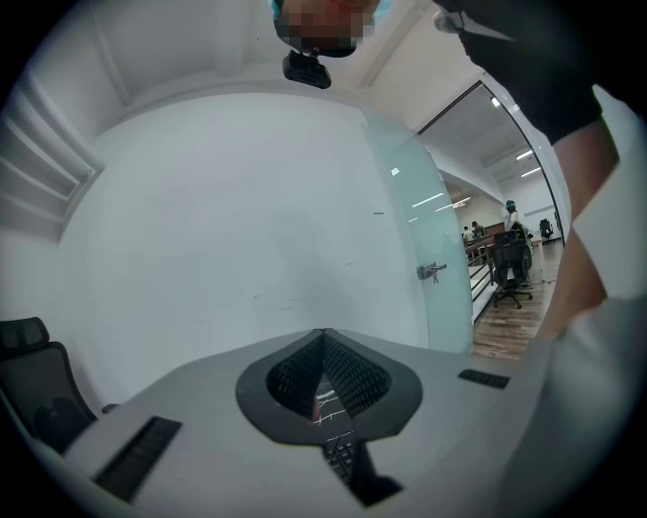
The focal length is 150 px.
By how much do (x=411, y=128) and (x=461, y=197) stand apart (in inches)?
179.27

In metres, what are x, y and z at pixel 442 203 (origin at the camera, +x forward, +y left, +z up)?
(1.044, -0.989, 0.449)

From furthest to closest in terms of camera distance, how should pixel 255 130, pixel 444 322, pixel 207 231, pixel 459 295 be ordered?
pixel 459 295, pixel 444 322, pixel 255 130, pixel 207 231

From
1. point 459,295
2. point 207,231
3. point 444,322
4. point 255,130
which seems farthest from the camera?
point 459,295

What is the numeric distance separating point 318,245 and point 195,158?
2.586 ft

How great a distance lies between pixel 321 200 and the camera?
2.506 ft

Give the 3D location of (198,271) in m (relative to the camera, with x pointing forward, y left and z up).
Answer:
(0.535, 0.525, -0.059)

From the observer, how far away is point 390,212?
0.92 metres

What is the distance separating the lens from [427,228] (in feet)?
3.01

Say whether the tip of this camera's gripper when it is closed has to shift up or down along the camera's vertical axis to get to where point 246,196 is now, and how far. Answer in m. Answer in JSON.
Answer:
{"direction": "up", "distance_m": 0.336}

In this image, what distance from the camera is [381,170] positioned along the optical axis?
0.95m

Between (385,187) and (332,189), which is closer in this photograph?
(332,189)

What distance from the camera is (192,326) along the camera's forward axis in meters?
0.50

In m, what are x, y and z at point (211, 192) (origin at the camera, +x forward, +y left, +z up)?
(0.579, 0.514, 0.299)

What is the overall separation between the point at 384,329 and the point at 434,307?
1.244 ft

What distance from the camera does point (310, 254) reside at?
2.338 feet

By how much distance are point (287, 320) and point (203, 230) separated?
54.2cm

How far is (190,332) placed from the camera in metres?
0.49

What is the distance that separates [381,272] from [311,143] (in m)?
0.87

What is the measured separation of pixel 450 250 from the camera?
988 mm

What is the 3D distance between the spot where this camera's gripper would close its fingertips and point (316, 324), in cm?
62.4

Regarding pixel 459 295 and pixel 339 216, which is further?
pixel 459 295

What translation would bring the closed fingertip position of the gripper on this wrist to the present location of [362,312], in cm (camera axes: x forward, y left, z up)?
(65.3, -19.6, -23.4)

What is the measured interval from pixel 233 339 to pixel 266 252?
40.7cm

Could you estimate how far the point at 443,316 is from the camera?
0.87m

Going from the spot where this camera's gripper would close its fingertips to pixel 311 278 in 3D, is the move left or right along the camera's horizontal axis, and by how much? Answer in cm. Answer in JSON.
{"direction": "left", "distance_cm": 6.2}

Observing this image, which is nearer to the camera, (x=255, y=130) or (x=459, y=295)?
(x=255, y=130)
